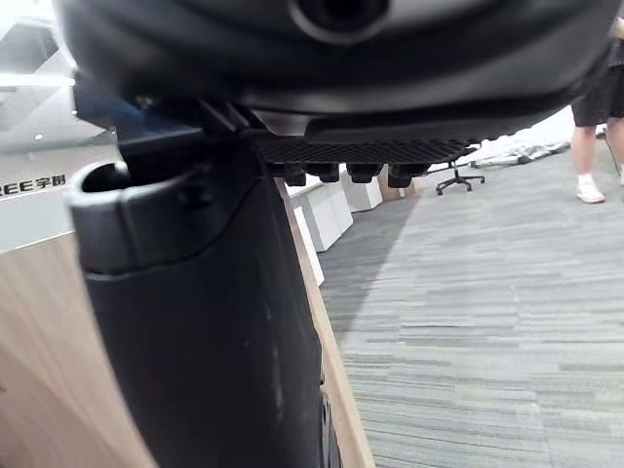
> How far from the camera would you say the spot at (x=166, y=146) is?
5 centimetres
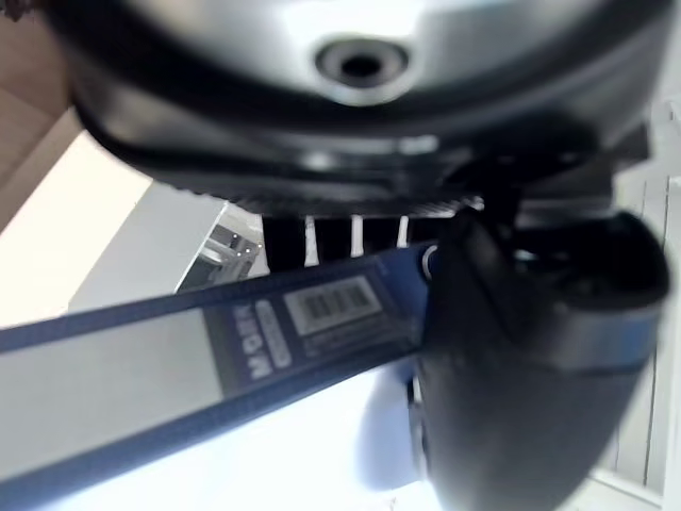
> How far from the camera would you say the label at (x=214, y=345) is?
8 centimetres
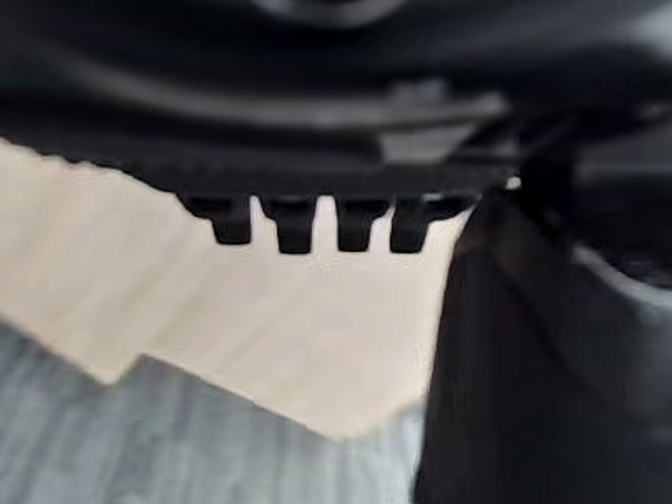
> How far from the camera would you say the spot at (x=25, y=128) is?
7 centimetres
